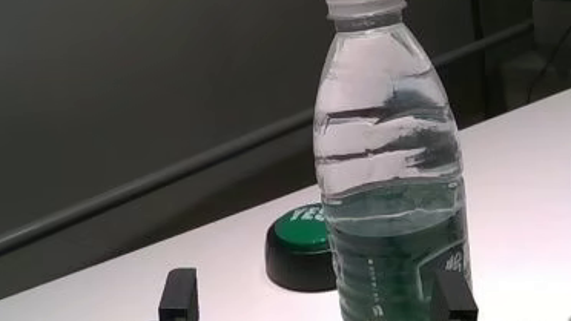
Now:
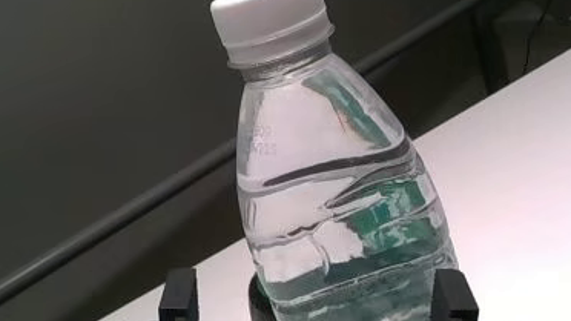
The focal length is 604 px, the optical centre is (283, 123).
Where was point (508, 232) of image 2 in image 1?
[488, 220]
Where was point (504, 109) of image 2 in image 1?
[498, 131]
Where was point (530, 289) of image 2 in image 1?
[499, 260]
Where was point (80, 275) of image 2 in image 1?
[92, 237]
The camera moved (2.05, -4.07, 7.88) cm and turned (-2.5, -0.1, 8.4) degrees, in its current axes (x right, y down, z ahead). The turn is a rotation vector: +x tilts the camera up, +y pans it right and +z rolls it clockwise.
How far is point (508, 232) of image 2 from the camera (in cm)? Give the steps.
Match in image 1: (488, 220)
Lens distortion: small
Corrected for the turn = (488, 220) rotated by (2.5, 0.1, -8.4) degrees = (498, 162)
Parallax in y = 162 - 232 = -70 px
Pixels from centre = 162 - 123 = 39 px
Depth = (focal length · move down - pixels from centre · move ahead) / parallax = (604 · (-4.07) - 39 · 7.88) / (-70) = (-2458.28 - 307.32) / (-70) = -2765.6 / (-70) = 39.5 cm
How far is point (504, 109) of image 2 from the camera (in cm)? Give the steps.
Match in image 1: (498, 131)
Lens distortion: small
Corrected for the turn = (498, 131) rotated by (2.5, 0.1, -8.4) degrees = (496, 73)
Parallax in y = 73 - 109 = -36 px
Pixels from centre = 73 - 123 = -50 px
Depth = (focal length · move down - pixels from centre · move ahead) / parallax = (604 · (-4.07) - (-50) · 7.88) / (-36) = (-2458.28 - (-394)) / (-36) = -2064.28 / (-36) = 57.3 cm
